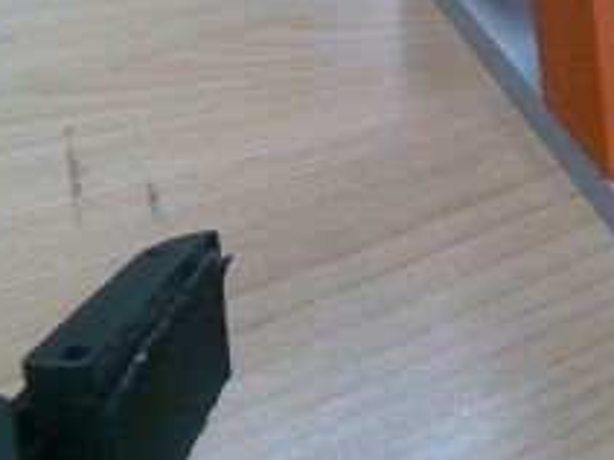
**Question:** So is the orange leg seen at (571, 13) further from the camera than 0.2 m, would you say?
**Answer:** No.

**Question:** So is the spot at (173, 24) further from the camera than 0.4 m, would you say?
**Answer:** No.

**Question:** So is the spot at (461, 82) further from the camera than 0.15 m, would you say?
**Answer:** Yes.

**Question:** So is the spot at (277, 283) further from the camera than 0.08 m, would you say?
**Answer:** Yes.

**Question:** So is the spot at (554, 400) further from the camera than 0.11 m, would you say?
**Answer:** Yes.

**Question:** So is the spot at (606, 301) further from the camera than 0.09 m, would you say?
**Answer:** Yes.

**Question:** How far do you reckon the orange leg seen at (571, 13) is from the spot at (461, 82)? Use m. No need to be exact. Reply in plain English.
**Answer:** The segment joining the orange leg seen at (571, 13) and the spot at (461, 82) has a length of 0.06 m.

